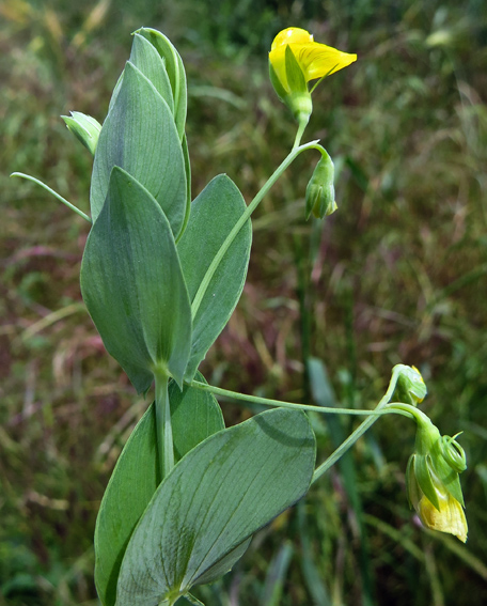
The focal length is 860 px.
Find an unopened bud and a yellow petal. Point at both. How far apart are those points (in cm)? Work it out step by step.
Unopened bud: at (321, 189), depth ≈ 11.0 cm
Yellow petal: at (307, 56), depth ≈ 10.8 cm
Gap in the image plane ≈ 1.7 cm
Depth gap = 11.0 - 10.8 = 0.2 cm
Straight-line distance = sqrt(gap in the image plane^2 + depth gap^2) = sqrt(1.7^2 + 0.2^2) = 1.7 cm
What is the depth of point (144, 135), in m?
0.099
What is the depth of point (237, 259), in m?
0.109
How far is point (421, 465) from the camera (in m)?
0.106
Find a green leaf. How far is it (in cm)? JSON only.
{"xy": [144, 478], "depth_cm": 10.7}
